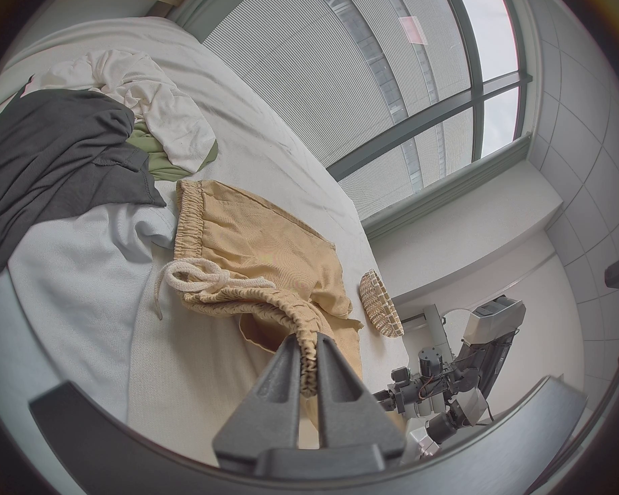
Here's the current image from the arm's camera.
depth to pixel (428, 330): 77.1 in.
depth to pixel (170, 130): 7.2 in.
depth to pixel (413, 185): 65.4 in.
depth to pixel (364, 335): 19.3 in.
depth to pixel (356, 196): 65.6 in.
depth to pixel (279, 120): 31.9 in.
